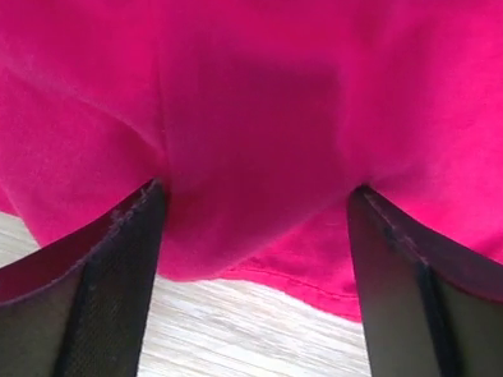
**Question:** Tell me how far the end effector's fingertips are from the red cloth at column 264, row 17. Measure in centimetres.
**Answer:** 5.2 cm

